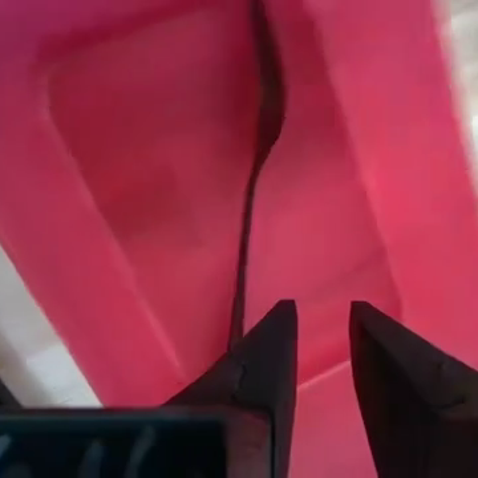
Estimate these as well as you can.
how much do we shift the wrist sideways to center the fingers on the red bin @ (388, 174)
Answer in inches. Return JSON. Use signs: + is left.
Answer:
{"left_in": -1.4}
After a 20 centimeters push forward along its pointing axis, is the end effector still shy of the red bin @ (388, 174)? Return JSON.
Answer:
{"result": false}
